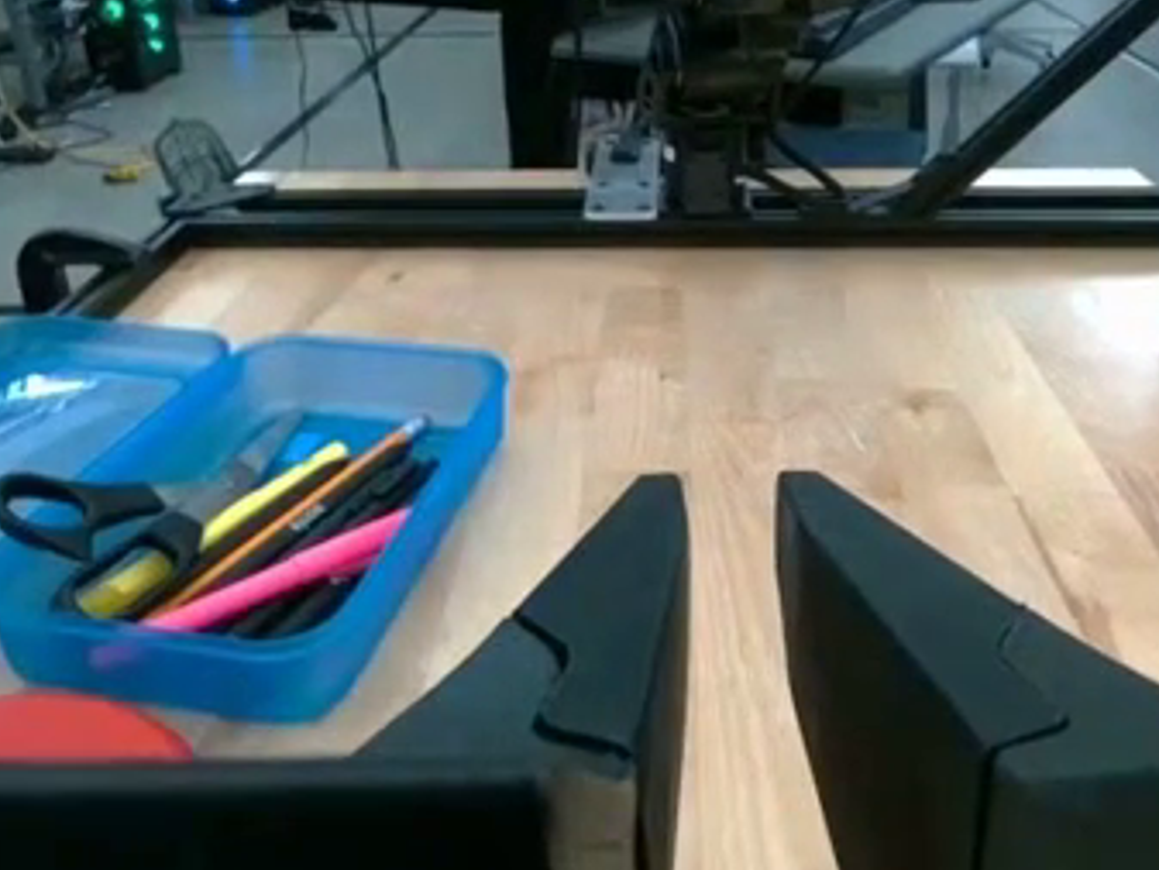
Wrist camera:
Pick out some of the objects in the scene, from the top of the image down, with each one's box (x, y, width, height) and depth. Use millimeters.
yellow marker: [76, 444, 271, 175], 418 mm
pink marker: [144, 509, 265, 124], 444 mm

